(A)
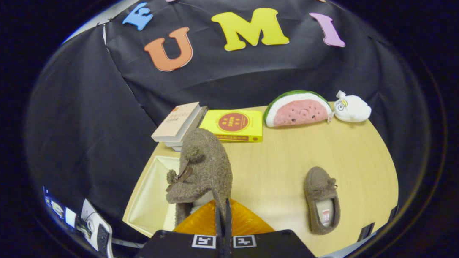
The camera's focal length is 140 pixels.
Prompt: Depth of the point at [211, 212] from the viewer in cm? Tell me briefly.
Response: Close to 9.6 cm.

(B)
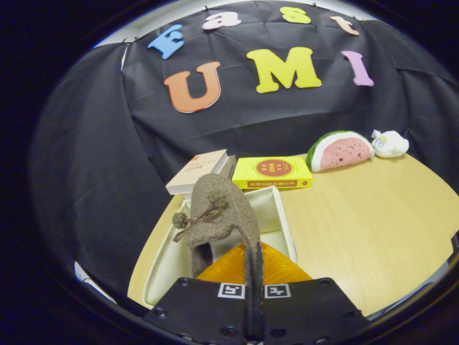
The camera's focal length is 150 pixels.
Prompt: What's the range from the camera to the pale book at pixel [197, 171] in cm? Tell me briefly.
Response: It's 54.2 cm away.

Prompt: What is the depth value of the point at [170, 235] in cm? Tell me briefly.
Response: 22.7 cm.

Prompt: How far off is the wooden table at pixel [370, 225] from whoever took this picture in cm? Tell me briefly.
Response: 23.1 cm.

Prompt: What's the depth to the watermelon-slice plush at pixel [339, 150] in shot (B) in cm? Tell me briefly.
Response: Looks like 44.7 cm.

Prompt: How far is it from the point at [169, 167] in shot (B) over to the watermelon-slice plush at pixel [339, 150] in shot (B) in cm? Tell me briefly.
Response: approx 94.5 cm

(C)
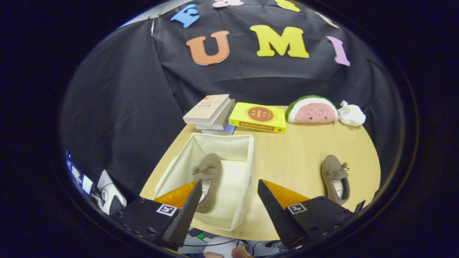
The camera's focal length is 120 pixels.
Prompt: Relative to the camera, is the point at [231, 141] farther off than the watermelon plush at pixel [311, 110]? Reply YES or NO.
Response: NO.

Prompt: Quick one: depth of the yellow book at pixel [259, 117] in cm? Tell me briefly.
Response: I'd say 53.7 cm.

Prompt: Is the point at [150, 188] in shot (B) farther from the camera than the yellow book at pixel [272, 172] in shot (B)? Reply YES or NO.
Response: YES.

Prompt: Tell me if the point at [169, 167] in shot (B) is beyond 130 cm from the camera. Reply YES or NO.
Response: NO.

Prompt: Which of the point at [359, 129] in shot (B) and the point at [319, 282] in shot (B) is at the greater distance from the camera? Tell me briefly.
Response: The point at [359, 129] in shot (B) is deeper.

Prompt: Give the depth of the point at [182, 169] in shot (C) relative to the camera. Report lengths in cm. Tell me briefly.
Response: Estimated at 29.1 cm.

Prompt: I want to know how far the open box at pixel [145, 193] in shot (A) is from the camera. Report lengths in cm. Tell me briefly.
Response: Depth: 29.2 cm.

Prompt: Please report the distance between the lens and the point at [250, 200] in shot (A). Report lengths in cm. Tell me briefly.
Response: Roughly 34.6 cm from the viewpoint.

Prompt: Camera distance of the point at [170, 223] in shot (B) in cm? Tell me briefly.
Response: About 49.7 cm.

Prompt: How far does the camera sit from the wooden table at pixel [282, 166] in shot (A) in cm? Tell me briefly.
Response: Roughly 41.5 cm from the viewpoint.

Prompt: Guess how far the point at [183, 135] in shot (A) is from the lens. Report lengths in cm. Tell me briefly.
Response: That's 56.5 cm.

